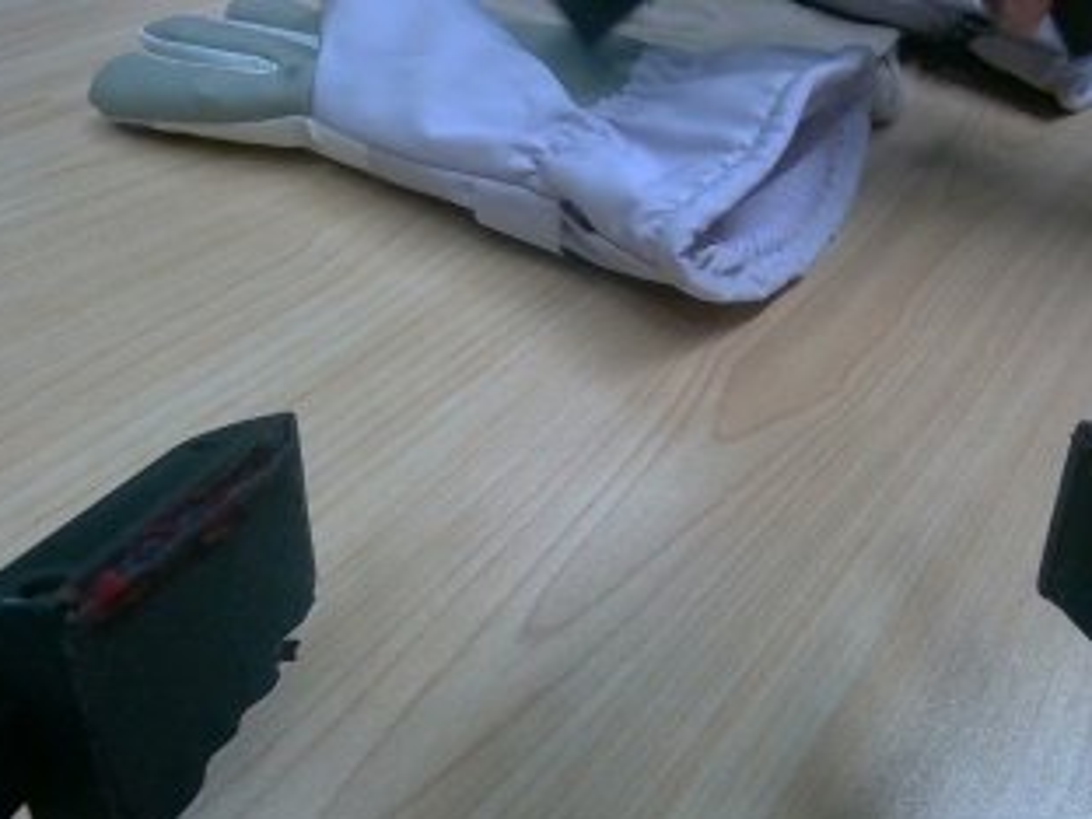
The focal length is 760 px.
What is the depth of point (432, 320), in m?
0.190
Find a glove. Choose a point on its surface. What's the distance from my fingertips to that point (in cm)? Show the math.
Where the fingertips would meet: at (670, 471), depth: about 11.4 cm
Glove: at (663, 162), depth: about 18.9 cm
Ahead = object depth - fingertip depth = 18.9 - 11.4 = 7.5 cm
Right of the fingertips: about 0.5 cm
Down from the fingertips: about -7.2 cm
Straight-line distance = sqrt(ahead^2 + right^2 + down^2) = sqrt(7.5^2 + 0.5^2 + (-7.2)^2) = 10.4 cm
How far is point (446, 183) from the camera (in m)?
0.204
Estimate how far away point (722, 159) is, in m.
0.188
